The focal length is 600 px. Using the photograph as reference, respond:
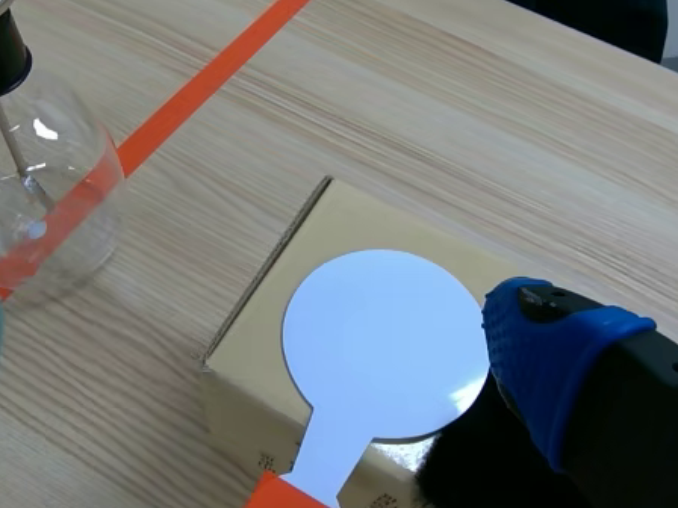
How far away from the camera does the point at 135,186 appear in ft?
1.158

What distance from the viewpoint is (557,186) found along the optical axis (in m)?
0.398

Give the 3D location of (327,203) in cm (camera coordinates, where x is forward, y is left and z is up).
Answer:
(23.5, 0.5, 2.0)

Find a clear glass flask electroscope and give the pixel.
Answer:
[8,168]

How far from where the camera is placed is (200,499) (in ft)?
0.873

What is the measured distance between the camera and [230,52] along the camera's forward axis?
42.7 cm

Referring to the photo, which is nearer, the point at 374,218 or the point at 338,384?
the point at 338,384

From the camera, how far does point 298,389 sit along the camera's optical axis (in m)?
0.194

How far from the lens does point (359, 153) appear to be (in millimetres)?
390

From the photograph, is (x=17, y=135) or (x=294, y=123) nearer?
(x=17, y=135)

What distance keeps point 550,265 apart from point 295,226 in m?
0.197

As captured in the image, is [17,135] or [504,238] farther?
[504,238]

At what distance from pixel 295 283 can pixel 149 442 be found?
0.413 ft

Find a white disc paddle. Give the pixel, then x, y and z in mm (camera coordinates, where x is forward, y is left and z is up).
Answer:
(386, 337), at (204, -16, -29)

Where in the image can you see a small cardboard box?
(259, 395)

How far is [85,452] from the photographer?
0.883 feet

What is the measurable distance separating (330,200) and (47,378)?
0.173 metres

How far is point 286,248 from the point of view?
224 millimetres

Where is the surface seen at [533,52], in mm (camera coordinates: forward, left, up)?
(468, -147, 154)

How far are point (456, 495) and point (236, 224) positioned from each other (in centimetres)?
21.4
